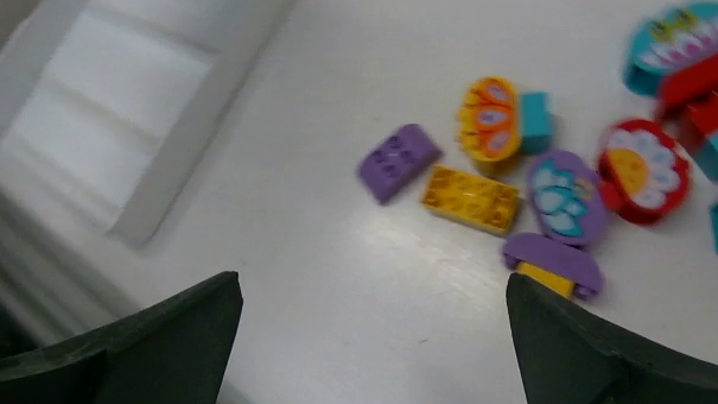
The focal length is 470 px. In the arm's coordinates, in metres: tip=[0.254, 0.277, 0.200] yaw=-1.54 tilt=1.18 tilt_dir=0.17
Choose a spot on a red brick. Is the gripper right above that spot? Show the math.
Red brick: pixel (642, 169)
Spot straight below the gripper: (472, 324)
Error right in the picture: about 0.113 m
Error up in the picture: about 0.087 m
Picture right, in the arm's axes = (cos(yaw), sin(yaw)) = (cos(-1.54), sin(-1.54)) = (0.031, -1.000)
Picture up, in the arm's axes = (-sin(yaw), cos(yaw)) = (1.000, 0.031)
Move = error right * picture right + error up * picture up = 0.113 * (0.031, -1.000) + 0.087 * (1.000, 0.031) = (0.091, -0.110) m
New position = tip + move = (0.254, 0.277) + (0.091, -0.110) = (0.345, 0.167) m
Distance to move = sqrt(0.091^2 + (-0.110)^2) = 0.143 m
Lined up (within 0.02 m)? 0.143 >= 0.02, so no
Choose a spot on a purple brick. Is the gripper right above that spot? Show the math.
Purple brick: pixel (564, 196)
Spot straight below the gripper: (472, 324)
Error right in the picture: about 0.066 m
Error up in the picture: about 0.074 m
Picture right, in the arm's axes = (cos(yaw), sin(yaw)) = (cos(-1.54), sin(-1.54)) = (0.031, -1.000)
Picture up, in the arm's axes = (-sin(yaw), cos(yaw)) = (1.000, 0.031)
Move = error right * picture right + error up * picture up = 0.066 * (0.031, -1.000) + 0.074 * (1.000, 0.031) = (0.076, -0.064) m
New position = tip + move = (0.254, 0.277) + (0.076, -0.064) = (0.330, 0.213) m
Distance to move = sqrt(0.076^2 + (-0.064)^2) = 0.099 m
Lined up (within 0.02 m)? 0.099 >= 0.02, so no
